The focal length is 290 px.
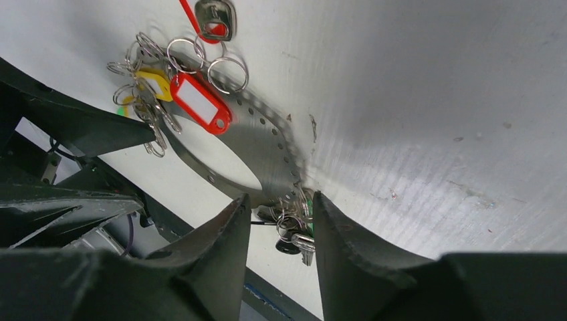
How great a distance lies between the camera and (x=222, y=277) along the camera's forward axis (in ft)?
0.257

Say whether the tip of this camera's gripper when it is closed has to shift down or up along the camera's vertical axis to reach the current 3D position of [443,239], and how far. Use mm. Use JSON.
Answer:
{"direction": "down", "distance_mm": 22}

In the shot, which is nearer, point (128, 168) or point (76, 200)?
point (76, 200)

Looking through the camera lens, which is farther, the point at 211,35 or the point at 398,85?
the point at 211,35

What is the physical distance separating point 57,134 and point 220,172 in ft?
0.447

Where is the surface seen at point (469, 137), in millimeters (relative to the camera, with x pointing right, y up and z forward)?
(74, 10, 114)

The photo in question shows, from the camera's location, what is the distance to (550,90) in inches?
3.60

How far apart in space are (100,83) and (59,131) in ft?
0.255

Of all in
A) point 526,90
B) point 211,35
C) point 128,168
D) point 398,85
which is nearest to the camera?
point 526,90

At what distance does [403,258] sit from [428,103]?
7.5 centimetres

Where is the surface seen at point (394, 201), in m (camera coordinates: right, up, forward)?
(0.059, -0.021, 0.155)

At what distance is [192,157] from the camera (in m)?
0.261

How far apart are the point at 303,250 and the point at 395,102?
148 millimetres

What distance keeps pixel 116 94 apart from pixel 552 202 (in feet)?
1.066

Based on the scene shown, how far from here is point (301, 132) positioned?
6.53 inches

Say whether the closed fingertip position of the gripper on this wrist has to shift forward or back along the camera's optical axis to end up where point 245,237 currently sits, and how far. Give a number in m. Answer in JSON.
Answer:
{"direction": "back", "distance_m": 0.026}

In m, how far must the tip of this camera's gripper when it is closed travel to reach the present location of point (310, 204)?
0.052

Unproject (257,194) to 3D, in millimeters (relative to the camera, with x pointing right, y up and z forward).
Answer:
(-22, -25, 231)

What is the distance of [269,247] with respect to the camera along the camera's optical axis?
0.277 metres

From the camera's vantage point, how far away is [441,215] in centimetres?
14.3

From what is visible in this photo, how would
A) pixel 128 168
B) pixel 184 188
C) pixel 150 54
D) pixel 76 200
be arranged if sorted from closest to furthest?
pixel 76 200 → pixel 150 54 → pixel 184 188 → pixel 128 168

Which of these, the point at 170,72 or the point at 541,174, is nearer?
the point at 541,174

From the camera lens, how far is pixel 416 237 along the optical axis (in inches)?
6.31

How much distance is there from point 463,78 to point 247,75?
0.107m

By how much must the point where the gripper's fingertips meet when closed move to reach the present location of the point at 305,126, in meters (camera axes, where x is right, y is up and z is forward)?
(0.013, 0.038, 0.013)

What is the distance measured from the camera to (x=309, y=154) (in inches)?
6.79

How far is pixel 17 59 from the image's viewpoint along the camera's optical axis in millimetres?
399
